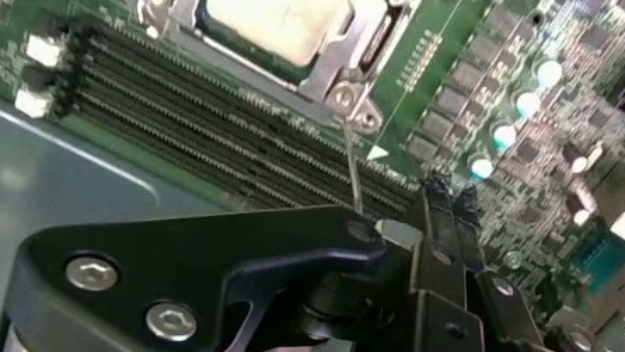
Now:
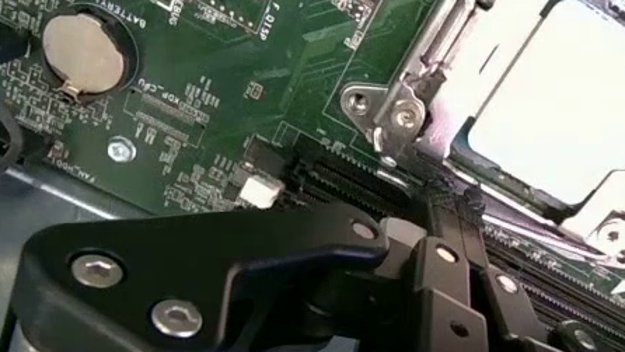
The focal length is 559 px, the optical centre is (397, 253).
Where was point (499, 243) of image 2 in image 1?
[262, 110]
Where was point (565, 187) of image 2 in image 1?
[292, 50]
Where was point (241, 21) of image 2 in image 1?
out of view
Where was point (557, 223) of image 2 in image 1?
[296, 86]
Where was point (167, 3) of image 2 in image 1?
out of view
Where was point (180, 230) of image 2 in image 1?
on the gripper
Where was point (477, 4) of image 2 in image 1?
out of view
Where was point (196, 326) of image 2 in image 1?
on the gripper
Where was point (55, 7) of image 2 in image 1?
out of view
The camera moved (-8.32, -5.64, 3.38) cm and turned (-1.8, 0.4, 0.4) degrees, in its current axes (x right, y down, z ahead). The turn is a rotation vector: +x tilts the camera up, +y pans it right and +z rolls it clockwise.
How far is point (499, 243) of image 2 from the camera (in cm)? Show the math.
Match in image 1: (262, 110)
Lens distortion: small
Without the rotation = (262, 110) rotated by (1.8, -0.4, -0.4) degrees = (256, 92)
Parallax in x = 256 - 499 = -243 px
Pixels from centre = 256 - 397 = -141 px
Depth = (focal length * move right - pixels from centre * move ahead) / parallax = (559 * (-8.32) - (-141) * 3.38) / (-243) = (-4650.88 - (-476.58)) / (-243) = -4174.3 / (-243) = 17.2 cm
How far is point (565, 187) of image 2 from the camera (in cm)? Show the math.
Match in image 1: (292, 50)
Lens distortion: small
Without the rotation = (292, 50) rotated by (1.8, -0.4, -0.4) degrees = (285, 30)
Parallax in x = 285 - 565 = -280 px
Pixels from centre = 285 - 397 = -112 px
Depth = (focal length * move right - pixels from centre * move ahead) / parallax = (559 * (-8.32) - (-112) * 3.38) / (-280) = (-4650.88 - (-378.56)) / (-280) = -4272.32 / (-280) = 15.3 cm
